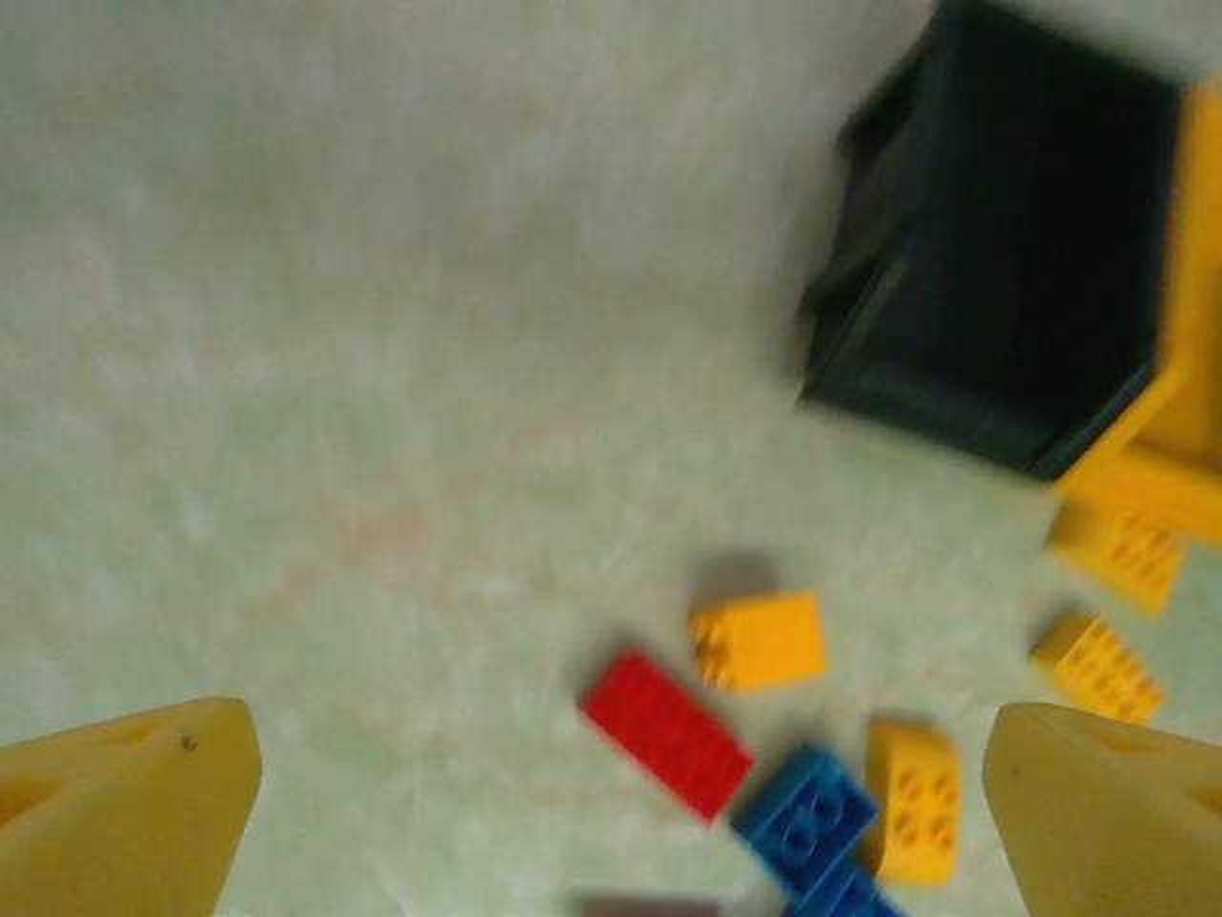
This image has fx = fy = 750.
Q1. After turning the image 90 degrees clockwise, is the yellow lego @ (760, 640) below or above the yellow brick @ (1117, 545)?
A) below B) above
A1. B)

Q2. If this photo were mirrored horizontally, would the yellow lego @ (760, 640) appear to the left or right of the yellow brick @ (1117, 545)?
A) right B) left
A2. A)

